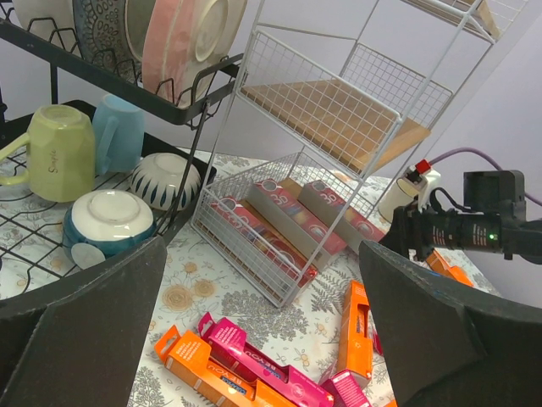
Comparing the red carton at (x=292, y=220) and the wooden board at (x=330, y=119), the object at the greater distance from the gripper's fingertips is the red carton.
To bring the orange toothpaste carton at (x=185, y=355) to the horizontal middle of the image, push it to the right.
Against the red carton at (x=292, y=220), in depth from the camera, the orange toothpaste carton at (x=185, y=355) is closer.
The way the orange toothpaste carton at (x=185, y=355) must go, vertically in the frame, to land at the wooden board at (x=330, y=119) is up.
